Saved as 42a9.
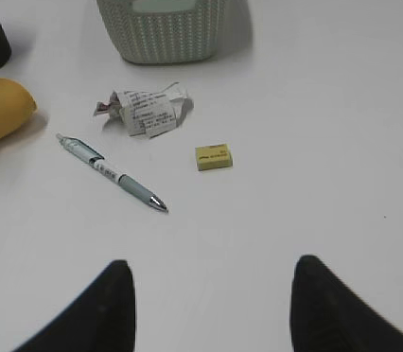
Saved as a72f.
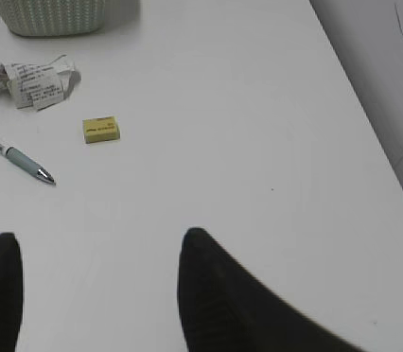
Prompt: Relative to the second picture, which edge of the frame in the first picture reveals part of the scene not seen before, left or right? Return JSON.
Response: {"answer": "left"}

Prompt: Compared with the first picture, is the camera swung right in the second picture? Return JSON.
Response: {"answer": "yes"}

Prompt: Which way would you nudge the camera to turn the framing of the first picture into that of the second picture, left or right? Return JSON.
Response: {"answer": "right"}

